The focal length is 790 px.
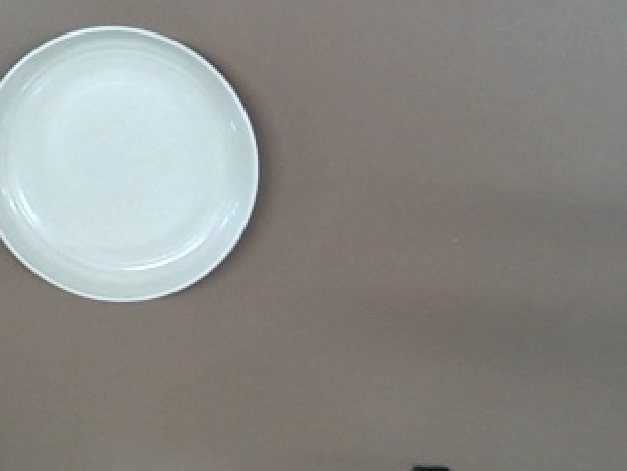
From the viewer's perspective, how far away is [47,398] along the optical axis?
61.7 cm

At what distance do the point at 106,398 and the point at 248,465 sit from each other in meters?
0.128

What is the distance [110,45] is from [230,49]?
0.275 feet

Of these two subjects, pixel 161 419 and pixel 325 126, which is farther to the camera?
pixel 161 419

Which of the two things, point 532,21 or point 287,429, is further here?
point 287,429

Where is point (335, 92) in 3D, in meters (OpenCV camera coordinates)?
(0.015, -0.103, 0.564)

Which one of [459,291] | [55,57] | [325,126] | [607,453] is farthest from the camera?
[607,453]

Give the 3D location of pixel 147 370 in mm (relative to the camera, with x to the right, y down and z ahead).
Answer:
(-132, 106, 616)

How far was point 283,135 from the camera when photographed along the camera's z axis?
570mm

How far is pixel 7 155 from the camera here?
21.54 inches

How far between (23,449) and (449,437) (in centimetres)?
34.5

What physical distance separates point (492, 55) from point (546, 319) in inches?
8.20

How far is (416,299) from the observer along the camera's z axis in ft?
2.015

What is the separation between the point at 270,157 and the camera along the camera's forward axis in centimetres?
57.3

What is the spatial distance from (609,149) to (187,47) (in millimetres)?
314

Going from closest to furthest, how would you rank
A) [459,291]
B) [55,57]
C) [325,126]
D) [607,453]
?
[55,57] < [325,126] < [459,291] < [607,453]

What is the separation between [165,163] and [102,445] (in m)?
0.242

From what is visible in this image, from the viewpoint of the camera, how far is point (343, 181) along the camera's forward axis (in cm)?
58.3

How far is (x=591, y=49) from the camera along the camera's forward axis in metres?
0.568

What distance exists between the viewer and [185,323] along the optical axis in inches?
23.90

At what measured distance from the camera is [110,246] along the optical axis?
580 millimetres

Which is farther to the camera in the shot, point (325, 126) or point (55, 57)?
point (325, 126)

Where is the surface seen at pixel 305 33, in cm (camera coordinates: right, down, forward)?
(-0.6, -14.2, 55.0)
